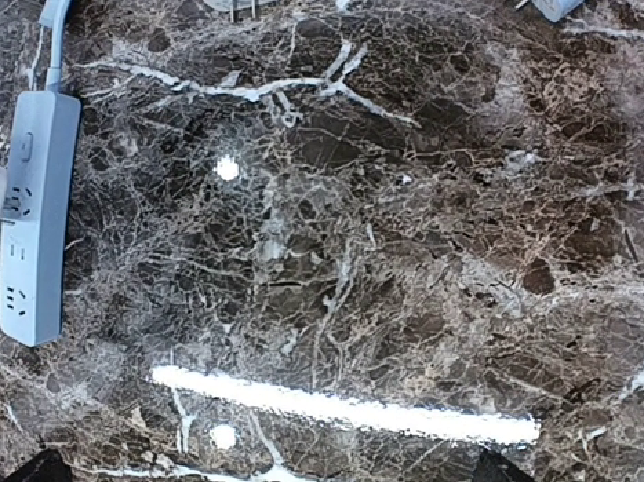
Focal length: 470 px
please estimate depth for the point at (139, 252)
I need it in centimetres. approx. 27.0 centimetres
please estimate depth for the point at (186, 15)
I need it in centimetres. approx. 25.1 centimetres
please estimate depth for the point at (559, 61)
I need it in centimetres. approx. 19.7 centimetres
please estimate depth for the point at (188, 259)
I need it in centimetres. approx. 26.0 centimetres
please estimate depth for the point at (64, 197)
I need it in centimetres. approx. 27.8 centimetres
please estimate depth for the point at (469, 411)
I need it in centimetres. approx. 22.0 centimetres
